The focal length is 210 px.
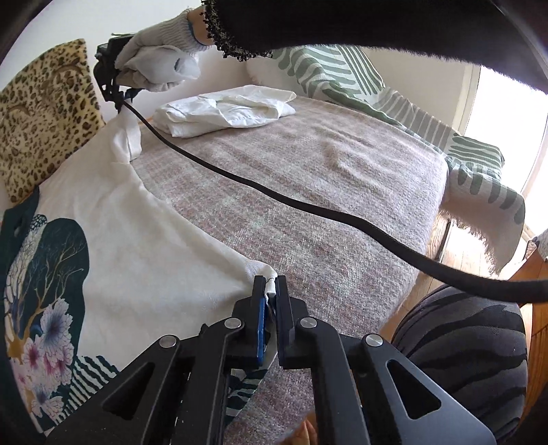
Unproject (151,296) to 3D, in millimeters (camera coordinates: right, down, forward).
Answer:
(-73, 43, 111)

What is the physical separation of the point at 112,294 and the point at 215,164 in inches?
6.89

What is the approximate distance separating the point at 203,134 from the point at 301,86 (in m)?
0.420

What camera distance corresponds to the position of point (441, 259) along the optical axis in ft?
1.885

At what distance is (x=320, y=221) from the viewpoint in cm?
16.3

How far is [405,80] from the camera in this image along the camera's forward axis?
0.793m

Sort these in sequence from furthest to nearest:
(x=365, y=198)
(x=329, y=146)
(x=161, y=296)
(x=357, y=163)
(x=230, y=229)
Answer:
(x=329, y=146) > (x=357, y=163) > (x=365, y=198) > (x=230, y=229) > (x=161, y=296)

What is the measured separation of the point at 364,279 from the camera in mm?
127

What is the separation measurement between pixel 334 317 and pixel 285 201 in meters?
0.105

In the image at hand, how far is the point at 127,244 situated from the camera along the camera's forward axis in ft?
0.451

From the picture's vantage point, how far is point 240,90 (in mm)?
398

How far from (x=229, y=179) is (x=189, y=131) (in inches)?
5.43

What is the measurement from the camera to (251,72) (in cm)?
58.0

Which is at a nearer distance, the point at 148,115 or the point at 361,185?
the point at 361,185

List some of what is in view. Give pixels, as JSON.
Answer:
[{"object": "green-striped blanket", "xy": [473, 164]}]

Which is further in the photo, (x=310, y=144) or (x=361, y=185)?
(x=310, y=144)

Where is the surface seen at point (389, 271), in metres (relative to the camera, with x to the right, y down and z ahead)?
(0.084, 0.031, 0.130)

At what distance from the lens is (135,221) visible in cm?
15.5
